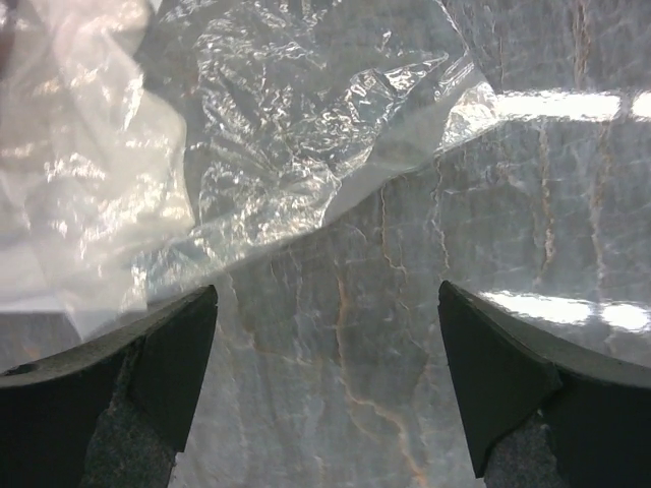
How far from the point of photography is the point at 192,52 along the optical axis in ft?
0.877

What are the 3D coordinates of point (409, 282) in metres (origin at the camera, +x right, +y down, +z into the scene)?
(0.048, 0.022, 0.244)

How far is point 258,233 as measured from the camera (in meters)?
0.265

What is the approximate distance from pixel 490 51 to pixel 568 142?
67mm

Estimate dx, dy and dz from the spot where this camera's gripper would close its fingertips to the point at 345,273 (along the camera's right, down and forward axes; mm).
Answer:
(11, -1, 104)

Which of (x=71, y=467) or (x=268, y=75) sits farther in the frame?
(x=268, y=75)

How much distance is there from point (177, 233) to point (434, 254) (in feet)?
0.575

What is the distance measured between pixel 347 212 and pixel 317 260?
0.036 m

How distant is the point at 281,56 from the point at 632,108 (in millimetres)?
202

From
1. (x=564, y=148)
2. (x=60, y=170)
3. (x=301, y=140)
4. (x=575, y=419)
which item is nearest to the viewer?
(x=575, y=419)

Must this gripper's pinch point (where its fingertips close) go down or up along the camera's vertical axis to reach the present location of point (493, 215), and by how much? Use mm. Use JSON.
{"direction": "up", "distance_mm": 36}

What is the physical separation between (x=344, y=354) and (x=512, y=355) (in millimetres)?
177

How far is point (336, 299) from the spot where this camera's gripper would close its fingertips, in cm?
10.8

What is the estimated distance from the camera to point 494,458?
0.324 ft

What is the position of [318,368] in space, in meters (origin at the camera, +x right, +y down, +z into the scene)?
(-0.008, 0.081, 0.263)

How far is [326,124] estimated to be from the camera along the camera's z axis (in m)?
0.249

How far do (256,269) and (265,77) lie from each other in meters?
0.126

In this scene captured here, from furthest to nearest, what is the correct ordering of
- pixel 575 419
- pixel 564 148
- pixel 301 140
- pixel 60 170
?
pixel 60 170 > pixel 301 140 > pixel 564 148 > pixel 575 419

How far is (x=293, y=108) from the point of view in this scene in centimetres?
25.3

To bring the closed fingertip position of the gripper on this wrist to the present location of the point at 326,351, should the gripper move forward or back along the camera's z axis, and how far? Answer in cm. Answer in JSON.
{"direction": "forward", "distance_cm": 11.1}

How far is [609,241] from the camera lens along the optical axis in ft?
0.708

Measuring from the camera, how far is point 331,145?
249 millimetres

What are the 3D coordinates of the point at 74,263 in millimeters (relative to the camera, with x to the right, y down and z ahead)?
(-161, 11, 248)

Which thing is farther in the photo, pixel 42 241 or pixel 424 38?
pixel 42 241

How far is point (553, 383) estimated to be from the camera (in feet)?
0.241

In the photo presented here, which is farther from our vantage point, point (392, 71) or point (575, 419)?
point (392, 71)

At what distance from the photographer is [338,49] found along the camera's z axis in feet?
0.799
